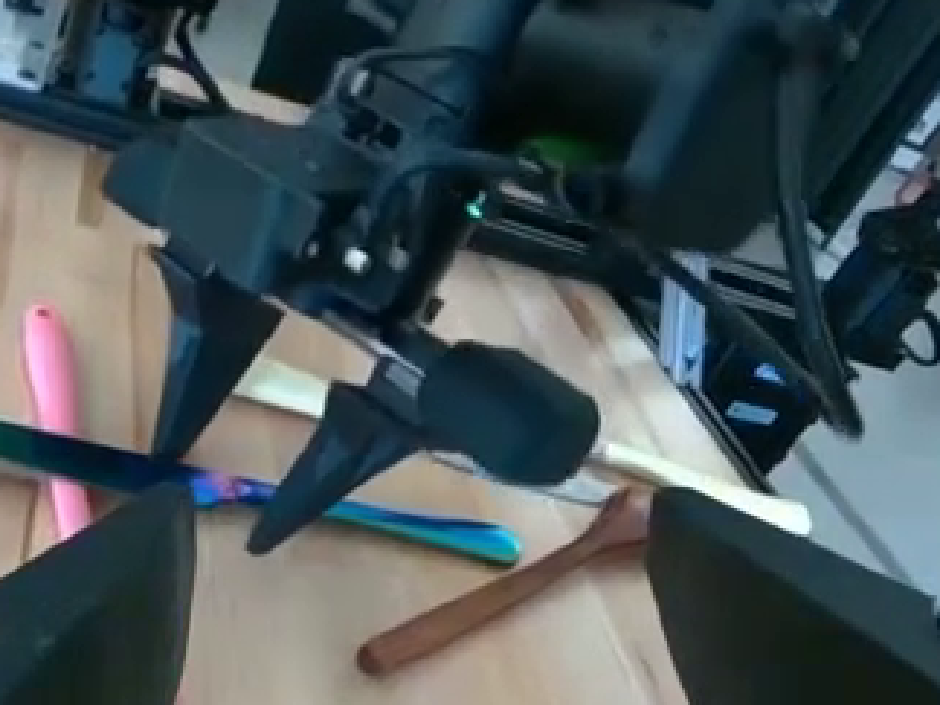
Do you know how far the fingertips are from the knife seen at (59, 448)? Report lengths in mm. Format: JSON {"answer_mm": 232}
